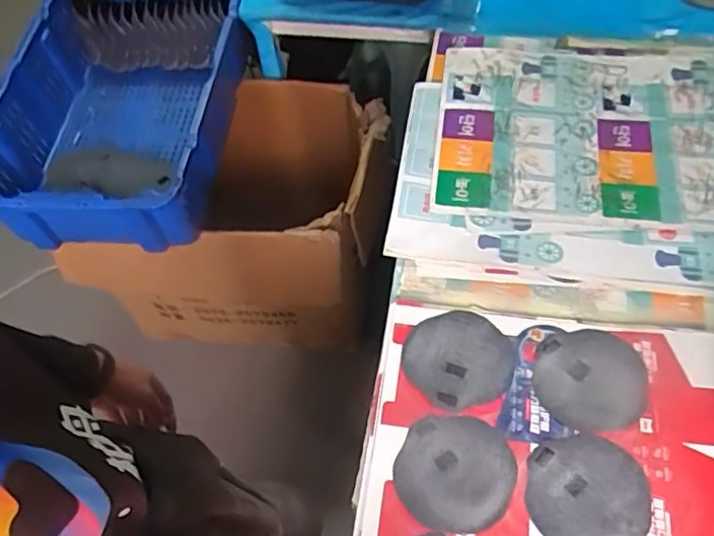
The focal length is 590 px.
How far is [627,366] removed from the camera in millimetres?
806

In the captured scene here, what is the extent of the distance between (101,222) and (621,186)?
910 mm

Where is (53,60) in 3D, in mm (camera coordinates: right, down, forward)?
(-711, -477, 1462)

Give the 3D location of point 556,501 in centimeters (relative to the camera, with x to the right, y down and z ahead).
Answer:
(24.5, 28.8, 70.1)

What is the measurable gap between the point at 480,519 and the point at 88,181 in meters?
0.970

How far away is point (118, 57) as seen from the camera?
4.960 ft

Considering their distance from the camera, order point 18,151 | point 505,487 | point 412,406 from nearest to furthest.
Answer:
point 505,487
point 412,406
point 18,151

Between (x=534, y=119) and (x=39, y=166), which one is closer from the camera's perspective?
(x=534, y=119)

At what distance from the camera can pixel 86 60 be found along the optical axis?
156.4 cm

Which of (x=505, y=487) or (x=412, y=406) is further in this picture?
(x=412, y=406)

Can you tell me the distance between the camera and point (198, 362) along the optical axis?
181.8 centimetres

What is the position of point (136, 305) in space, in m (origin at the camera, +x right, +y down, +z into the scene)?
(-0.563, 0.100, 1.519)

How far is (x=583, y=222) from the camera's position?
37.52 inches

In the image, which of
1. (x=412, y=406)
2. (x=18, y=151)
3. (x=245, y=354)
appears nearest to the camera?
(x=412, y=406)

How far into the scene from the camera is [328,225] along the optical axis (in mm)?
1238

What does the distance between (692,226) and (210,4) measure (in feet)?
3.670

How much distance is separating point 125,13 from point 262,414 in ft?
3.479

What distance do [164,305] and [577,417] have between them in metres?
1.080

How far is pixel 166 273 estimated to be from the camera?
1339 mm

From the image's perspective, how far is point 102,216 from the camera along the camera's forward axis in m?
1.082

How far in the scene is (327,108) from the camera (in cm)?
144.0

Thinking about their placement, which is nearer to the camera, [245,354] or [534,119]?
[534,119]

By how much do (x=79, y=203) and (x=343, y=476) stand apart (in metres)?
0.938
